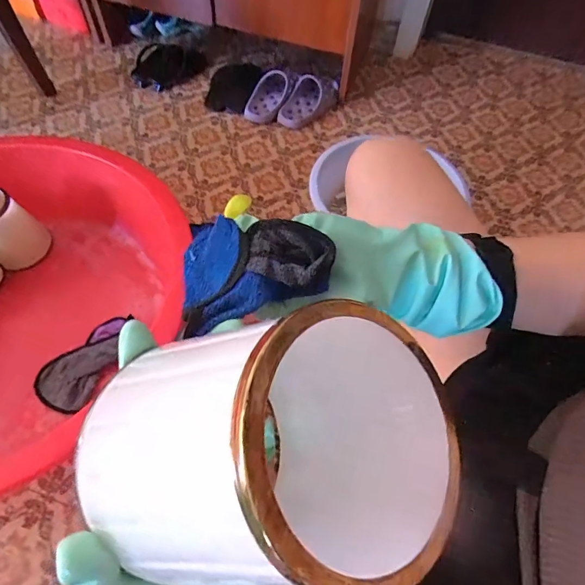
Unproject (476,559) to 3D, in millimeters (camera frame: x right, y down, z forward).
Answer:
(134, 195, 302)

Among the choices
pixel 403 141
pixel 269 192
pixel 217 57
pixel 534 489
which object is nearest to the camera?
pixel 534 489

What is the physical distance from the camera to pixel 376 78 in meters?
1.353

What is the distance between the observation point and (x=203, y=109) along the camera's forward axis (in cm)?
130.4

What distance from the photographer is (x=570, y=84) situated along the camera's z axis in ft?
5.398

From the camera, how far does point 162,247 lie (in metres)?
0.854

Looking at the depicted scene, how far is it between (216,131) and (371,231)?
105.1 cm

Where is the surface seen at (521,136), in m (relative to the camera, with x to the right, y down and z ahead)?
(0.754, -0.512, 1.360)

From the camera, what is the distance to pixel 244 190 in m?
1.083

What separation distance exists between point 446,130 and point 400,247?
1.189 metres

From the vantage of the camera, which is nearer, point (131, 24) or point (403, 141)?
point (403, 141)

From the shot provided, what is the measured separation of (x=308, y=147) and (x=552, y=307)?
38.04 inches

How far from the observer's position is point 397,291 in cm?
29.8

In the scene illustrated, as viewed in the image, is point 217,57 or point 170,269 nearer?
point 170,269

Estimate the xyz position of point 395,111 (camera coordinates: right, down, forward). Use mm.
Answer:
(340, -596, 1363)

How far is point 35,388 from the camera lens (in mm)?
780

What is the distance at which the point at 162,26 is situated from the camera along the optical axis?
4.895ft

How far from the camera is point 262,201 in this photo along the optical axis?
107.1 cm

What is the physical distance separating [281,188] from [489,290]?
0.853m

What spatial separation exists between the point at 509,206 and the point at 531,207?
2.57 inches

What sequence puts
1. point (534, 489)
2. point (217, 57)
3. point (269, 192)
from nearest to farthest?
point (534, 489) → point (269, 192) → point (217, 57)

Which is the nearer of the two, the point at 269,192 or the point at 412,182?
the point at 412,182

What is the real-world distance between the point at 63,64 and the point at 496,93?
1.518 metres
